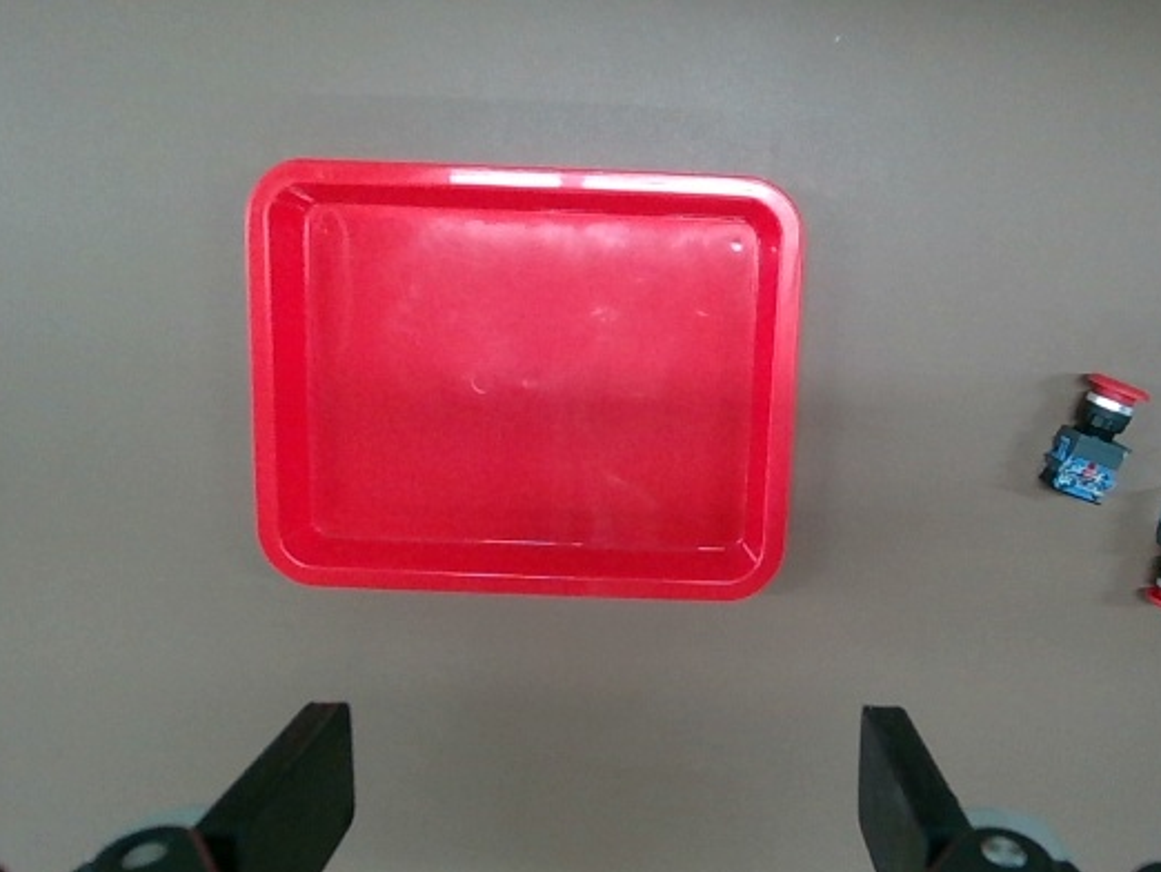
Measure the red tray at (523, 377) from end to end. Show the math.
Actual size: about 33.4 cm
Opposite edges: (252, 370), (795, 391)
Apparent size = sqrt((795 - 252)^2 + (391 - 370)^2) = 543 px
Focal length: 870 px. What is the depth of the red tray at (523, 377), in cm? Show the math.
Depth = focal length * actual size / apparent size = 870 * 33.4 / 543 = 53.5 cm
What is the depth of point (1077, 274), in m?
0.55
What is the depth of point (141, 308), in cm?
54.5
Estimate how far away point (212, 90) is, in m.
0.53
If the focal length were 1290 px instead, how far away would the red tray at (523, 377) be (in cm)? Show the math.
Depth = focal length * actual size / apparent size = 1290 * 33.4 / 543 = 79.3 cm
